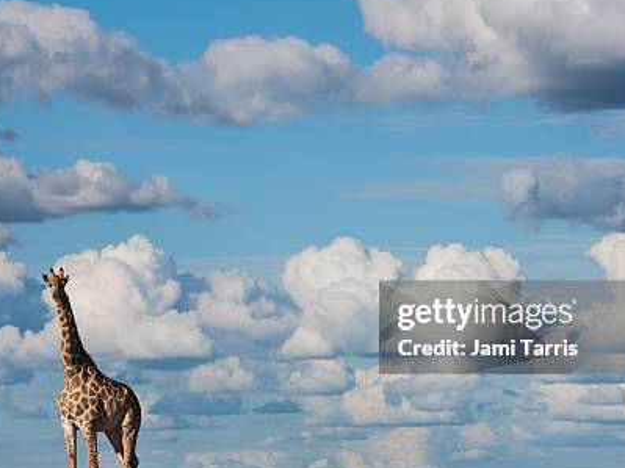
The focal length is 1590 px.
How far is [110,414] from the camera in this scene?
52.8 meters

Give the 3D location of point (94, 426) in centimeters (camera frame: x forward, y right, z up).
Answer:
(5247, -717, -635)

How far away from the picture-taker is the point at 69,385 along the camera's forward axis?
2085 inches

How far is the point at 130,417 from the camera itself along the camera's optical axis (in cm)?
5326

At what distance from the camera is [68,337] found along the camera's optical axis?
176 feet

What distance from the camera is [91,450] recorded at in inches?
2060

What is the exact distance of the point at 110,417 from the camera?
5285 centimetres

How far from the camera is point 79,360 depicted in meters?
53.6

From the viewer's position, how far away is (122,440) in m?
53.3

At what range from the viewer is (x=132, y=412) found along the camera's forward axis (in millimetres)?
53294
